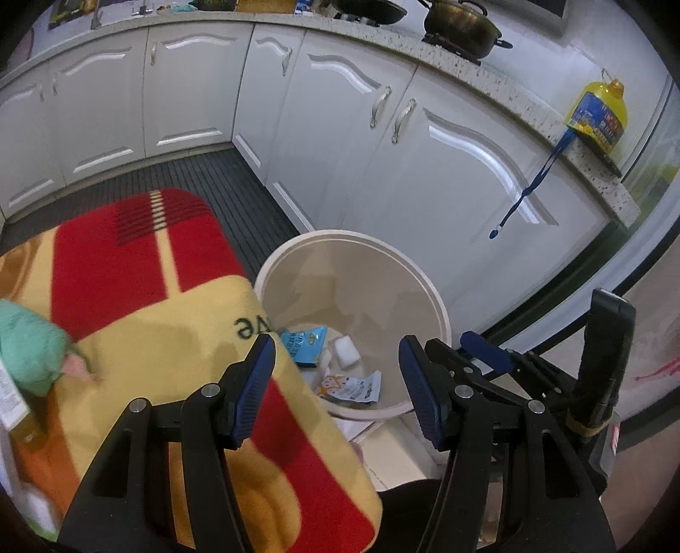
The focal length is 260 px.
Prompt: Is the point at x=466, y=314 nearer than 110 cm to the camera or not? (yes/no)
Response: Yes.

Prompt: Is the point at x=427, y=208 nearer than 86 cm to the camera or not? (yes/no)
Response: Yes.

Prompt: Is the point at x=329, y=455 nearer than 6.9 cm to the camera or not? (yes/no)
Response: No.

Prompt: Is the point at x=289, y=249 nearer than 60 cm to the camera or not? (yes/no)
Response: Yes.

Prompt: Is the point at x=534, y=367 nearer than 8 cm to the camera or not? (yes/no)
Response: No.

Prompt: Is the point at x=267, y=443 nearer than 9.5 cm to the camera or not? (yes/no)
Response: No.

